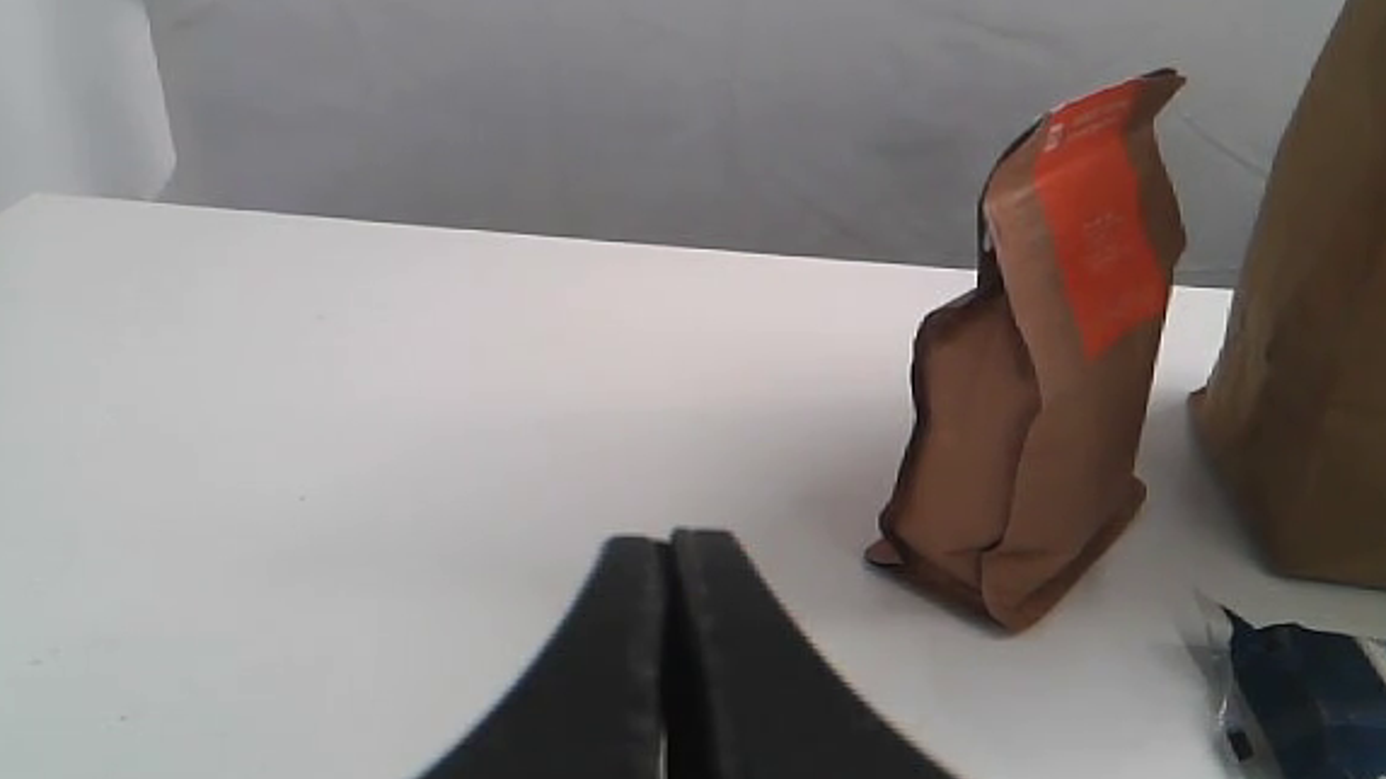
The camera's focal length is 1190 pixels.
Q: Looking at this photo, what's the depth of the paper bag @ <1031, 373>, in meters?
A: Around 0.365 m.
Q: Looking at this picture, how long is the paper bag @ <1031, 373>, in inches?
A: It's 6.8 in long.
